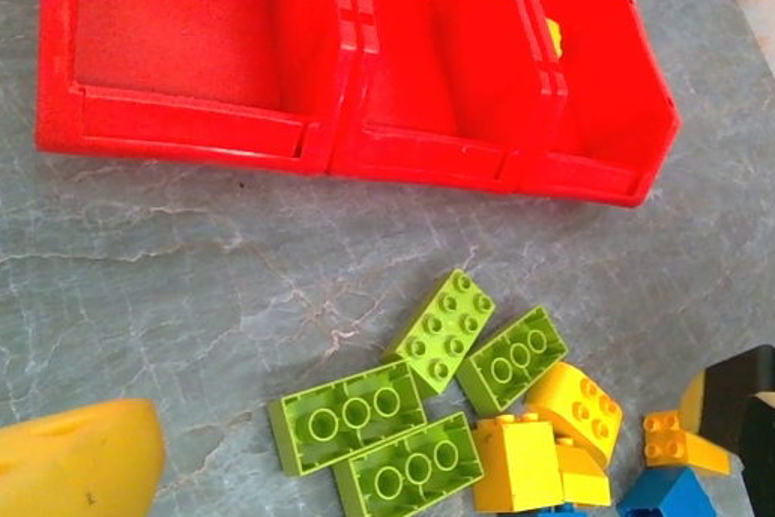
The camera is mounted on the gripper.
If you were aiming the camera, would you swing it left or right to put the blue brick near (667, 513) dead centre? right
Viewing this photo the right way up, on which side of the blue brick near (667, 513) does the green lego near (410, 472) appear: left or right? left
